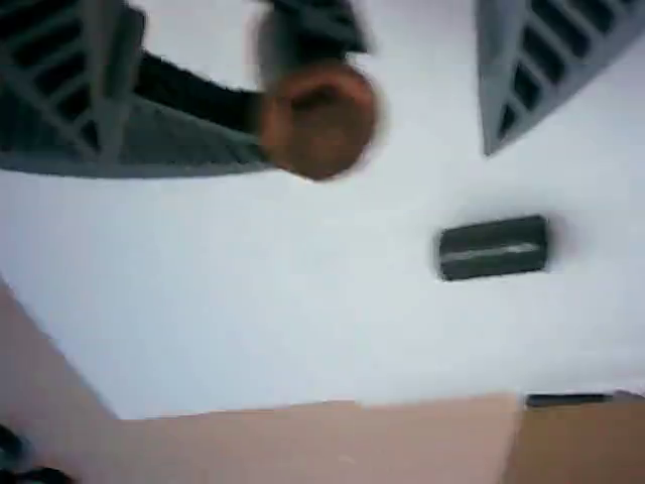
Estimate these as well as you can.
(1) how far away is point (202, 387) from the camera in this shot
Solution: 24.6 cm
(2) How far is point (370, 415) from me, looking through this camera?
Solution: 24.4 cm
(3) Estimate the camera's range to point (321, 459).
Solution: 23.9 cm
(4) If I'm looking through this camera, how far away is point (98, 369)?
Solution: 24.2 cm
(5) How far is point (321, 459) located from point (98, 369)?
Solution: 12.7 cm
